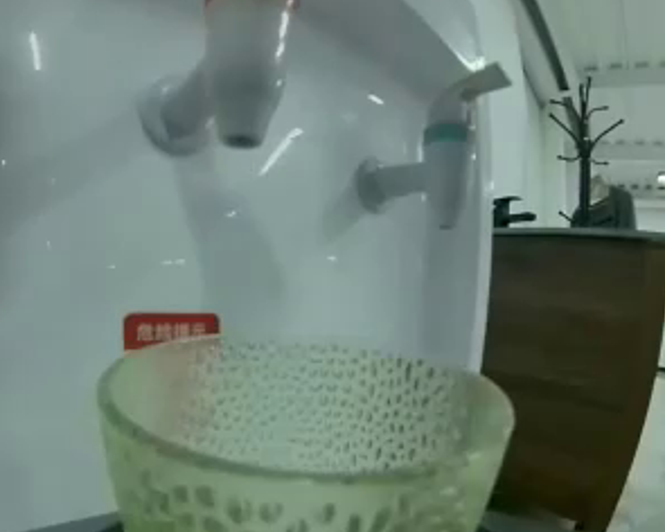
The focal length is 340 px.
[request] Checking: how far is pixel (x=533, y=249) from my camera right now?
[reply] Approx. 25.2 in.
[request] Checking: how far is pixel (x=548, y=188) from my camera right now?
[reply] Approx. 81.0 in.
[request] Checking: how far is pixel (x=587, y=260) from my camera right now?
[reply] Approx. 22.7 in.
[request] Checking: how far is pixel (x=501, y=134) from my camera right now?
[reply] Approx. 49.6 in.
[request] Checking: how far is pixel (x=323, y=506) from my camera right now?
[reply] Approx. 2.1 in.
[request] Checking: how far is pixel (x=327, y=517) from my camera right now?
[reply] Approx. 2.1 in.
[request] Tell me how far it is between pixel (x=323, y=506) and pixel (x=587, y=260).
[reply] Approx. 27.8 in.
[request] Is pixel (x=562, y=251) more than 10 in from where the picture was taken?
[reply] Yes.
